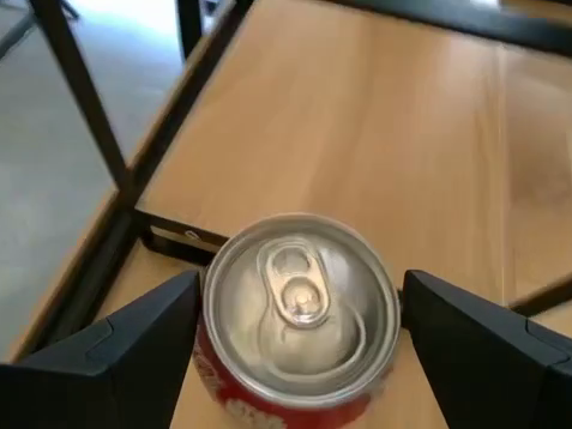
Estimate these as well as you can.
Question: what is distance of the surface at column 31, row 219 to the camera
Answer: 1169mm

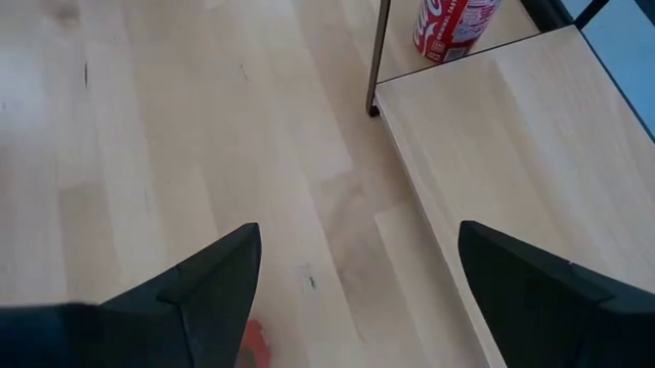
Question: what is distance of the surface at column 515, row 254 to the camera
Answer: 81mm

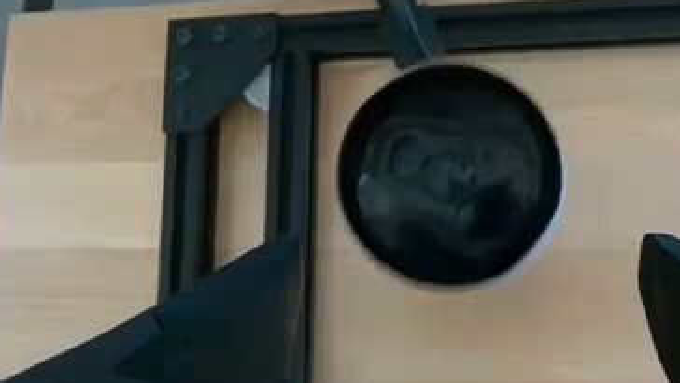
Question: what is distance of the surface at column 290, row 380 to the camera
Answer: 311mm

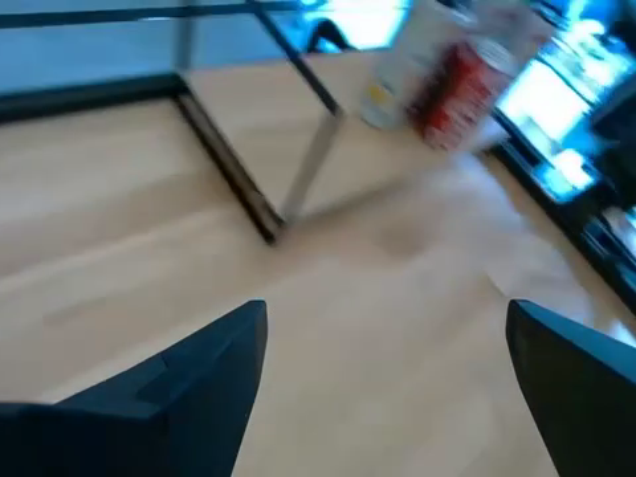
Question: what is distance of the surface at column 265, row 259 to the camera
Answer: 418mm

